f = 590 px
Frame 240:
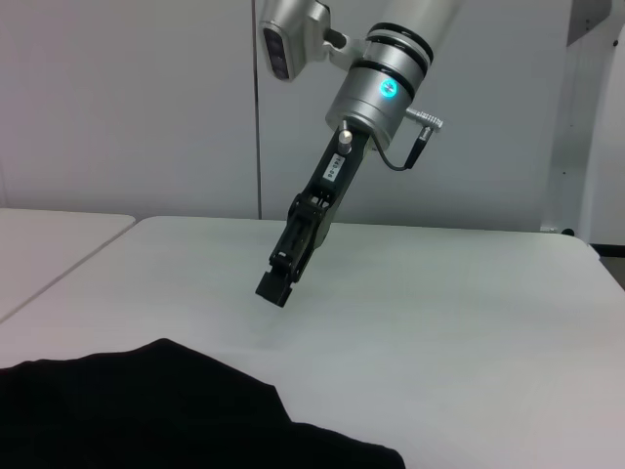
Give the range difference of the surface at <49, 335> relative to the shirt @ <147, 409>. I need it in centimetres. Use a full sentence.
From the viewpoint, the surface at <49, 335> is farther than the shirt @ <147, 409> by approximately 11.5 centimeters.
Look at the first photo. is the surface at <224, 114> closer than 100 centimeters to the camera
yes
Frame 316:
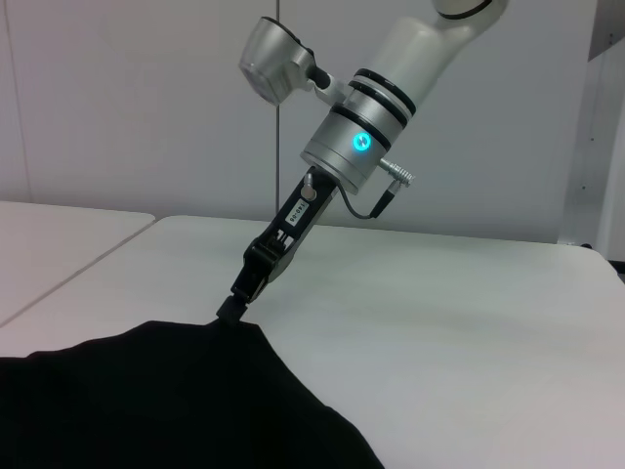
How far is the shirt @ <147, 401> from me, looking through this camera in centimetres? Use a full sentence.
The estimated depth of the shirt @ <147, 401> from the camera is 40.1 centimeters.
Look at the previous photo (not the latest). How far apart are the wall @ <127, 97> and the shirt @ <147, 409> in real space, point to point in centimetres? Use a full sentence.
The shirt @ <147, 409> lies at a distance from the wall @ <127, 97> of about 51.2 centimeters.
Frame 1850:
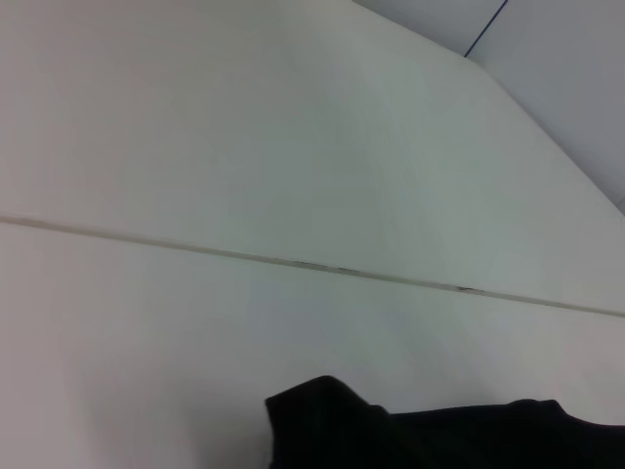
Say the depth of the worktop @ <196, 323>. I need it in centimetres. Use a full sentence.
Seen from the camera, the worktop @ <196, 323> lies at a depth of 26.0 centimeters.
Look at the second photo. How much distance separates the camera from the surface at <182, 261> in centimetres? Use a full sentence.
The surface at <182, 261> lies at roughly 66.7 centimeters from the camera.
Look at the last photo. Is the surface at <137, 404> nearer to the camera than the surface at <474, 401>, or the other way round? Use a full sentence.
Of the surface at <474, 401> and the surface at <137, 404>, the shallower in depth is the surface at <137, 404>.
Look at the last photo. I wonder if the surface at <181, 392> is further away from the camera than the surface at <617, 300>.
no
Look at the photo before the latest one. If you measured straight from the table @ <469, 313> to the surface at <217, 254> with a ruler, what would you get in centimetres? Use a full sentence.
Measured point to point, the table @ <469, 313> and the surface at <217, 254> are 29.3 centimeters apart.
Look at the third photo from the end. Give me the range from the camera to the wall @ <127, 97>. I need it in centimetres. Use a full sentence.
Seen from the camera, the wall @ <127, 97> lies at a depth of 78.8 centimeters.
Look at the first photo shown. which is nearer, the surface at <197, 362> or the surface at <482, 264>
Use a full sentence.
Between the surface at <482, 264> and the surface at <197, 362>, the nearer to the camera turns out to be the surface at <197, 362>.
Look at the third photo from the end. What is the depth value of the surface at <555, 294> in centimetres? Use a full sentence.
The surface at <555, 294> sits 57.7 centimeters from the camera.
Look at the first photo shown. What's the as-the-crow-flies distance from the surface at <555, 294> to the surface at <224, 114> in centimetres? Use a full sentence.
The surface at <555, 294> and the surface at <224, 114> sit about 45.5 centimeters from each other.
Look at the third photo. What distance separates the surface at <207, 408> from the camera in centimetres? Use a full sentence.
The range from the camera to the surface at <207, 408> is 23.2 centimeters.
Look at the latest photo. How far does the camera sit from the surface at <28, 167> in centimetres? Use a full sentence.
Measured from the camera, the surface at <28, 167> is 27.2 centimeters away.
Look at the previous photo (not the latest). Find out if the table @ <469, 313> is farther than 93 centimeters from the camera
no
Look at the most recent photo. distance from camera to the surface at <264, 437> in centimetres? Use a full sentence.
The depth of the surface at <264, 437> is 23.6 centimeters.
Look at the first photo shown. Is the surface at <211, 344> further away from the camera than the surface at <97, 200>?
no
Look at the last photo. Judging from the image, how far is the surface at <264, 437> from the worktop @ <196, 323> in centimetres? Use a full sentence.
Measured point to point, the surface at <264, 437> and the worktop @ <196, 323> are 5.7 centimeters apart.
